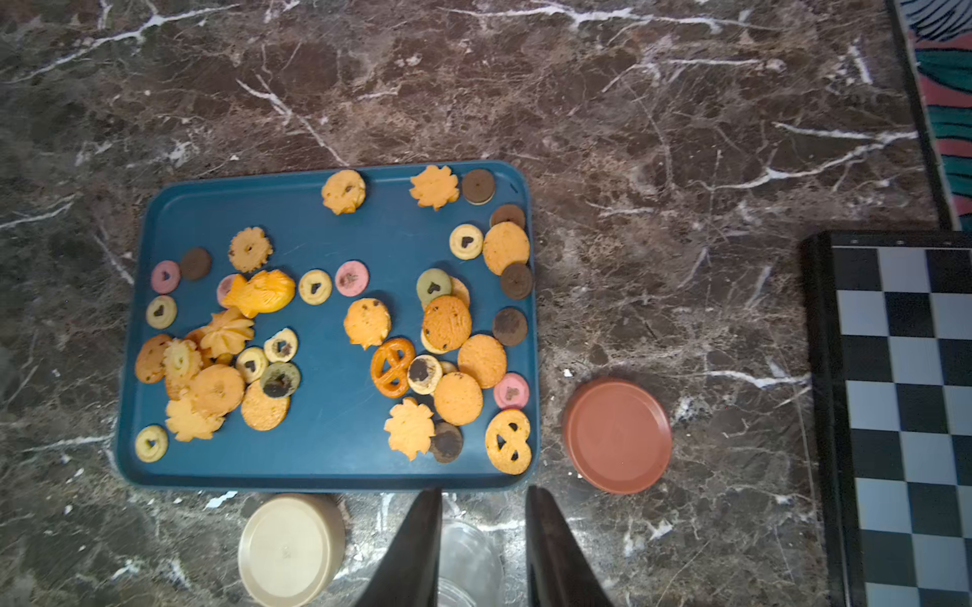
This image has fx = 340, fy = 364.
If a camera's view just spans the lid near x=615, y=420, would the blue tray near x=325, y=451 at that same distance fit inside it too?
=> No.
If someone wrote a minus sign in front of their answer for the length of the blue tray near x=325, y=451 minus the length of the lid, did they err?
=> Yes.
